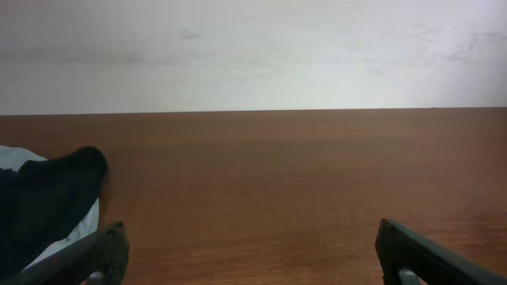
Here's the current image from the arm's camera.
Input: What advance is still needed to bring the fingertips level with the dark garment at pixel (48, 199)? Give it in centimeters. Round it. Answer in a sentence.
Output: The along-axis distance from the fingertips to the dark garment at pixel (48, 199) works out to 17 centimeters.
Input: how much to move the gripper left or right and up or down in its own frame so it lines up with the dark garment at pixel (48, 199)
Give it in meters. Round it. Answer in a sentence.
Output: Aligning the claw with the dark garment at pixel (48, 199) in the gripper's own frame takes 0.24 meters left and 0.12 meters down.
